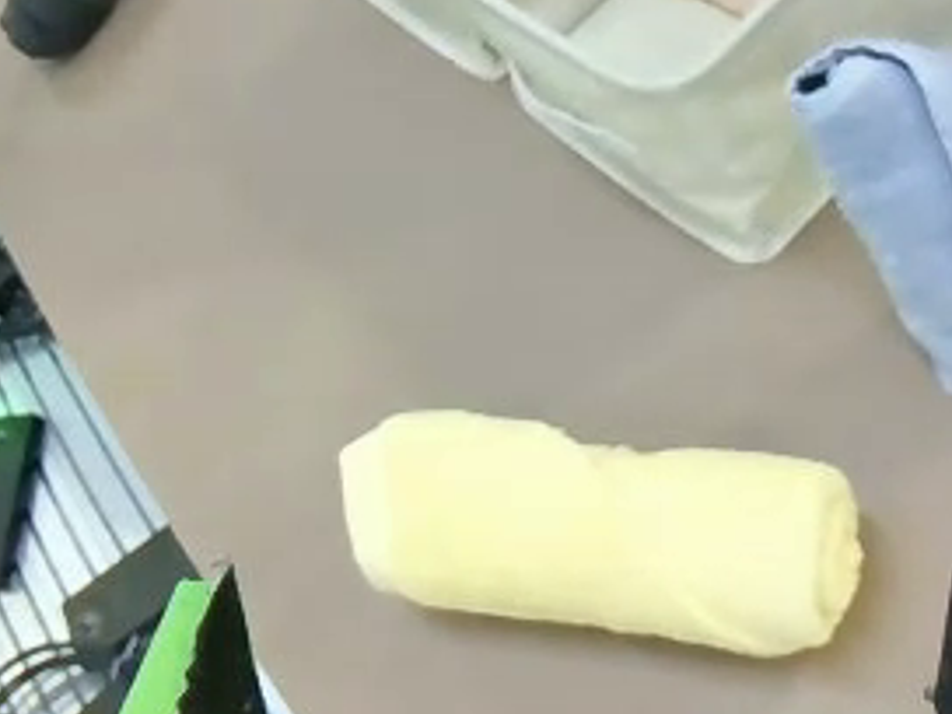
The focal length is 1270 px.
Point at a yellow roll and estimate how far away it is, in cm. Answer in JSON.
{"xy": [726, 551], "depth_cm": 49.2}
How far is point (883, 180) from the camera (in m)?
0.467
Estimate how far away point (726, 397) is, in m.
0.608
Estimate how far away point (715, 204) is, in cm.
60.4
